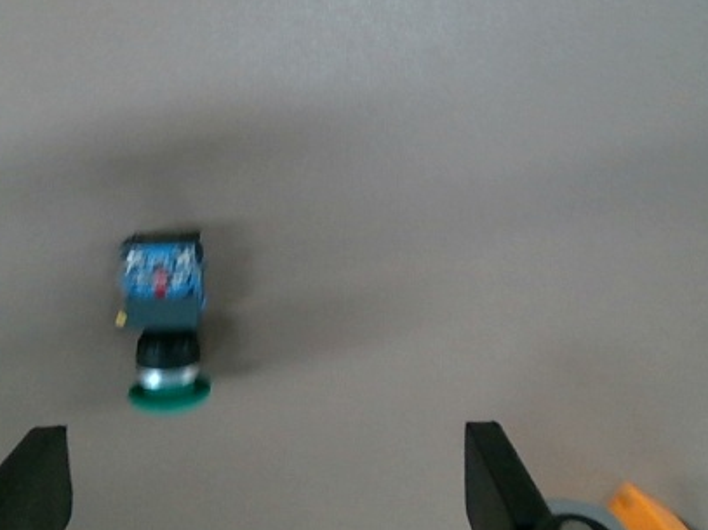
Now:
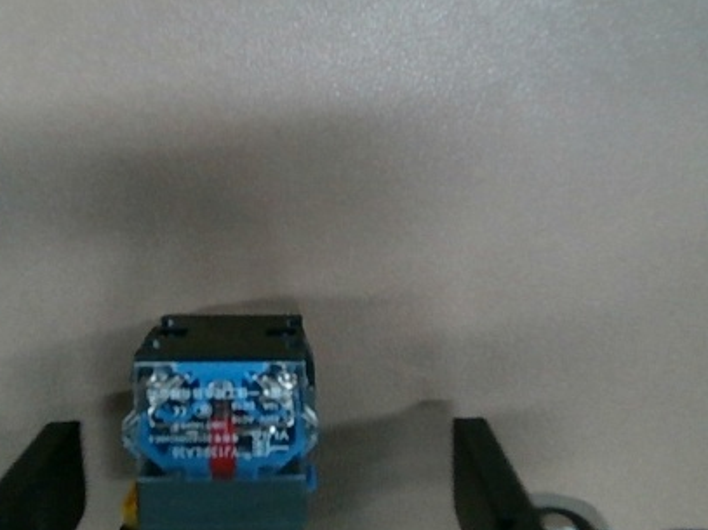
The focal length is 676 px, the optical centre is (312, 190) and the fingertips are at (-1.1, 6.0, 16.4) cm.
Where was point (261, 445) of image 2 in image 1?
[176, 284]
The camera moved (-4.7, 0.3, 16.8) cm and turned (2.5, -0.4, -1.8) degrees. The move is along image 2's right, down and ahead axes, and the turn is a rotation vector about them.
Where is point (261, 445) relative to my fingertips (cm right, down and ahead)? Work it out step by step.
Same point in image 1: (176, 284)
Lens distortion: small
Without the rotation = (176, 284) rotated by (-2.5, 0.4, 1.8) degrees = (177, 310)
Shift in y = 310 - 445 = -135 px
Pixels from centre = 310 - 190 = 120 px
Depth = (focal length * move down - pixels from centre * move ahead) / shift = (676 * 0.3 - 120 * 16.8) / (-135) = (202.8 - 2016) / (-135) = -1813.2 / (-135) = 13.4 cm
Right of the camera = (x - centre x) * depth / focal length = (261 - 312) * 13.4 / 676 = -1.0 cm
Down from the camera = (y - centre y) * depth / focal length = (445 - 190) * 13.4 / 676 = 5.1 cm
Offset = (right, down, depth) - fingertips = (-1.0, 5.1, 13.4) - (-1.1, 6.0, 16.4) = (0.1, -0.9, -3.0) cm
Would closing now pinch that exact spot? maybe
